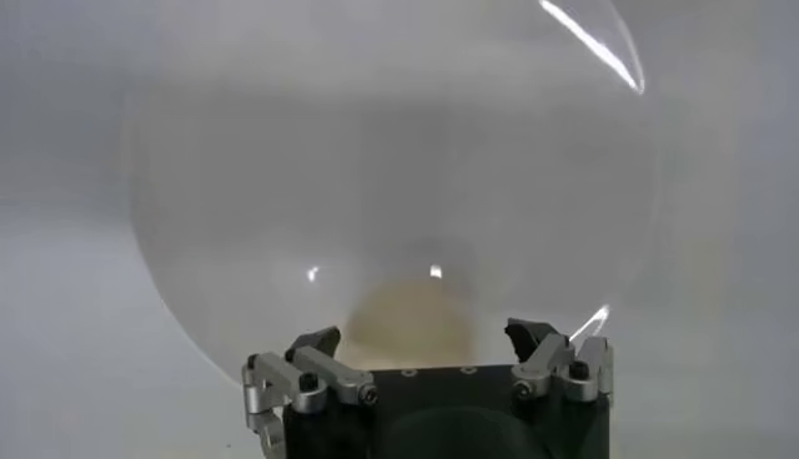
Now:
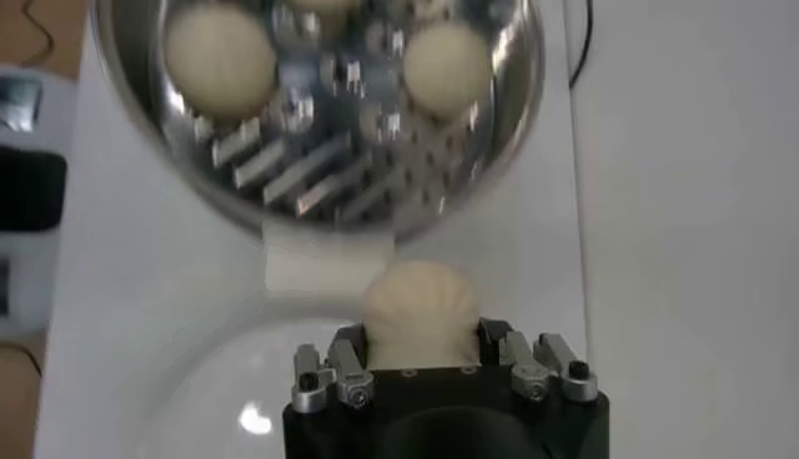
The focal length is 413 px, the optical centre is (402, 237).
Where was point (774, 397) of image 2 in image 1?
out of view
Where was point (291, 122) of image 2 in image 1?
out of view
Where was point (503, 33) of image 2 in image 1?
out of view
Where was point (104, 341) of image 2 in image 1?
out of view
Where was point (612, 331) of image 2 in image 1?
out of view
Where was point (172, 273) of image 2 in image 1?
out of view
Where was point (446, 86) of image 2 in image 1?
out of view
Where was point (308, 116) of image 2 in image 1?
out of view
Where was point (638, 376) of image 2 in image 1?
out of view
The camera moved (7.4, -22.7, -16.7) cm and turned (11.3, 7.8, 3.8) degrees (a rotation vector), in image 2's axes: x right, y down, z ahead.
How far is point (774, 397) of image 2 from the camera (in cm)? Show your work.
Match in image 1: out of view, so can't triangulate
Depth by eye ≈ 59.4 cm
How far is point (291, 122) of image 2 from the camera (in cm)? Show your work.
Match in image 1: out of view, so can't triangulate
Depth by eye ≈ 32.7 cm
